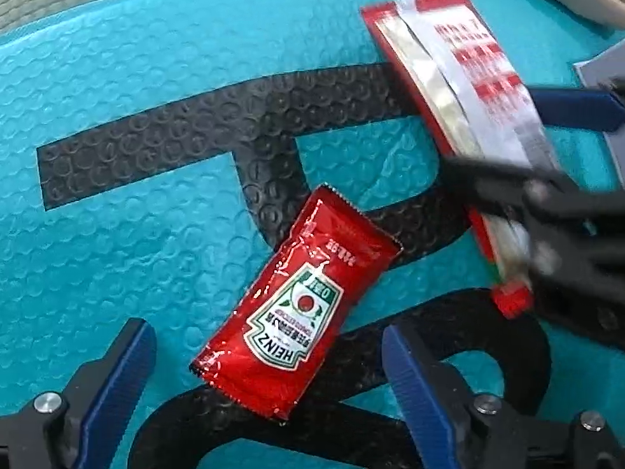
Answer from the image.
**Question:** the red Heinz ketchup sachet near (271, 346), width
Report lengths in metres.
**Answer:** About 0.032 m.

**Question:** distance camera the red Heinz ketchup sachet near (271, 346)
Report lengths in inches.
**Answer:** The red Heinz ketchup sachet near (271, 346) sits about 4.7 in away.

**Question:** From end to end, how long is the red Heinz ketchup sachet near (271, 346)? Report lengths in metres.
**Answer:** About 0.075 m, I think.

